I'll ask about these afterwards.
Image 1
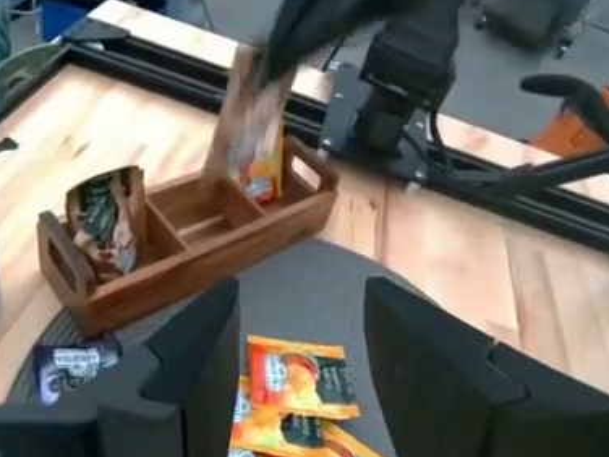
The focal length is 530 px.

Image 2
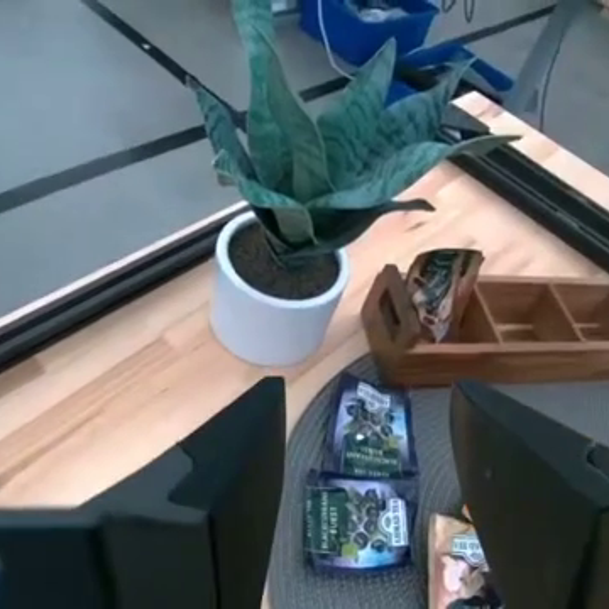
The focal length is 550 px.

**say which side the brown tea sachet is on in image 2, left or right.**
right

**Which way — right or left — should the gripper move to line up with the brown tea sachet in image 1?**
left

